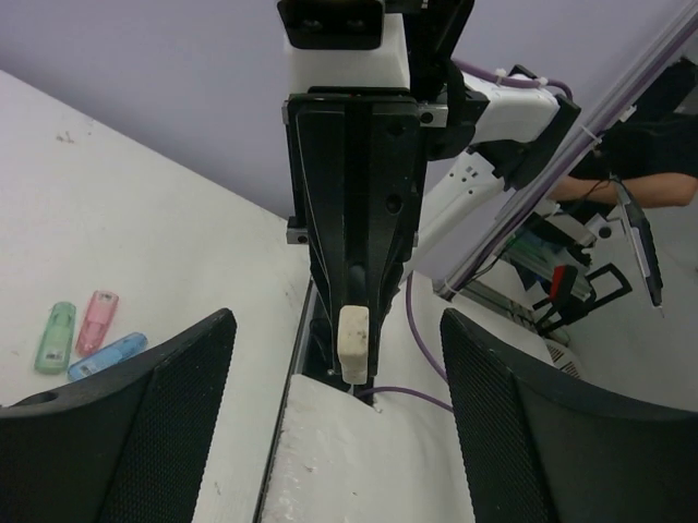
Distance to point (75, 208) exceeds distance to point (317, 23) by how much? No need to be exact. approximately 39 cm
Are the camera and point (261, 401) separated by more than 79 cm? no
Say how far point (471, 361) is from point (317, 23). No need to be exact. approximately 15 cm
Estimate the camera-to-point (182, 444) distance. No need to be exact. approximately 11 cm
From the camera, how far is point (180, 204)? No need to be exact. approximately 69 cm
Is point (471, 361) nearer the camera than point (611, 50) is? yes
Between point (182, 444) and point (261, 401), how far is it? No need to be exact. approximately 42 cm
